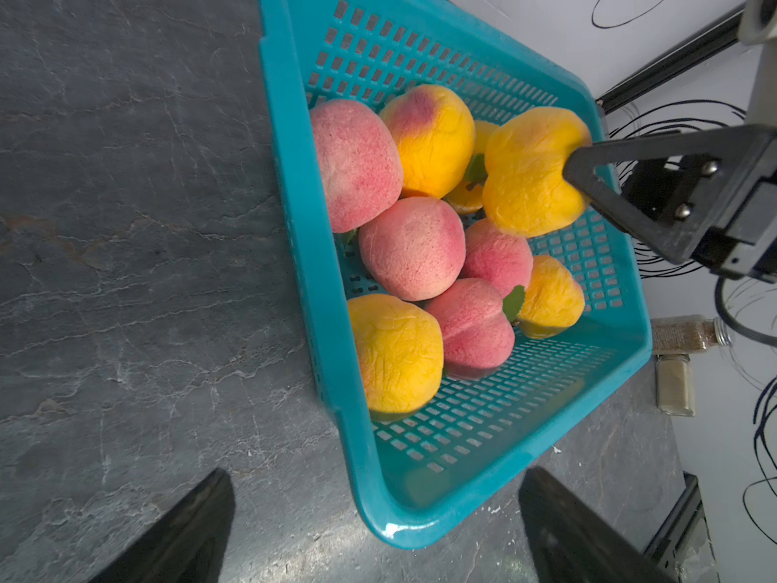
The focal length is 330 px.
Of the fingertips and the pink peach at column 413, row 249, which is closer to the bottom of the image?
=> the fingertips
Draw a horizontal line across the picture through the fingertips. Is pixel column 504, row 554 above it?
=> no
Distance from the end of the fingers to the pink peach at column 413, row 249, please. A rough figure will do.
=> 144 mm
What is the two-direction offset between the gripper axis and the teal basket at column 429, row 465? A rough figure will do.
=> 26 mm right, then 54 mm down
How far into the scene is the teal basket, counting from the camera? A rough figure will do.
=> 161 mm
